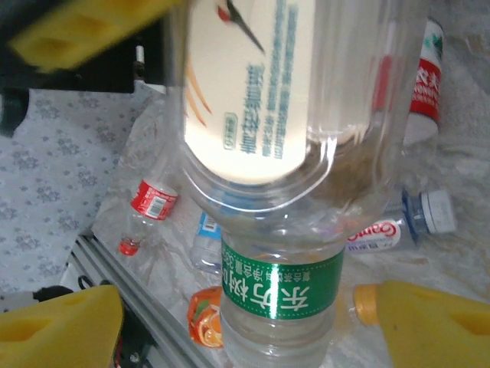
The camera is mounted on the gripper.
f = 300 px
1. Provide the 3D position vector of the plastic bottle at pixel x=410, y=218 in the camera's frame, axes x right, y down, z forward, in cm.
[12.3, 2.5, 22.2]
